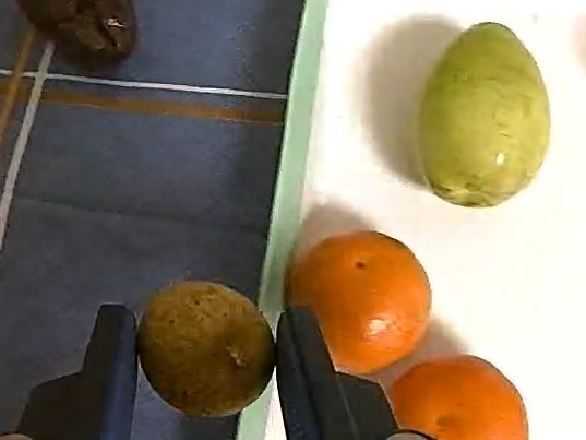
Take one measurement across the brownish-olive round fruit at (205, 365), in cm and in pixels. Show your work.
Physical span ≈ 2.5 cm
Edge pixels: (205, 281), (205, 416)
Span in pixels = 416 - 281 = 135 px
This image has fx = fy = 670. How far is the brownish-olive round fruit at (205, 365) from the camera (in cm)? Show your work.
Distance = focal length · physical span / span in pixels = 670 · 2.5 / 135 = 12.4 cm
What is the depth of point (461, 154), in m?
0.16
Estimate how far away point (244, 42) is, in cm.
22.0
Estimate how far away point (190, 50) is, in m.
0.22
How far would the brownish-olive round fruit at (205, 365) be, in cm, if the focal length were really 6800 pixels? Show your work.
Distance = focal length · physical span / span in pixels = 6800 · 2.5 / 135 = 125.9 cm
